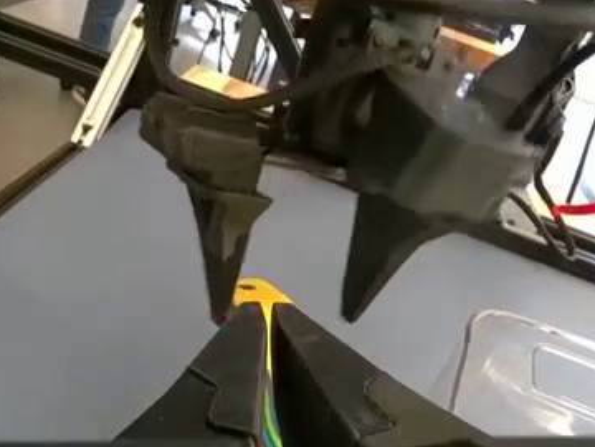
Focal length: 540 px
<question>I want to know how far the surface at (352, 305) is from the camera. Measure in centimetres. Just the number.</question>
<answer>28.7</answer>
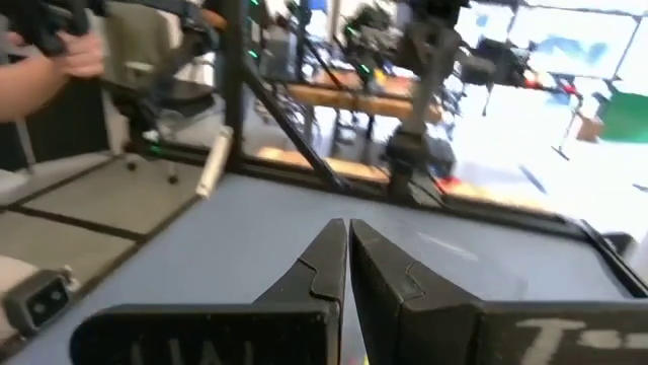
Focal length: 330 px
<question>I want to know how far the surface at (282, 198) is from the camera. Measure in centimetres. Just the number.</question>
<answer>63.7</answer>
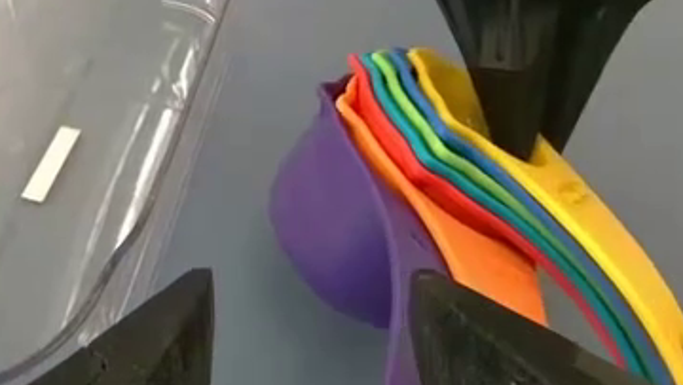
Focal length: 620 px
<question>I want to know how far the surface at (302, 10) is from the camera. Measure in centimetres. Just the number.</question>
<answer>36.5</answer>
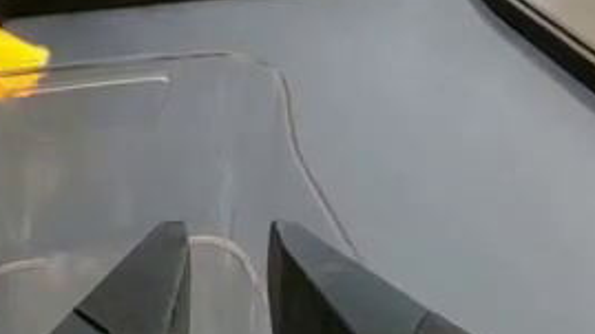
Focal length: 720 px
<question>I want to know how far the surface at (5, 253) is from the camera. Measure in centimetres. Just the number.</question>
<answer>34.6</answer>
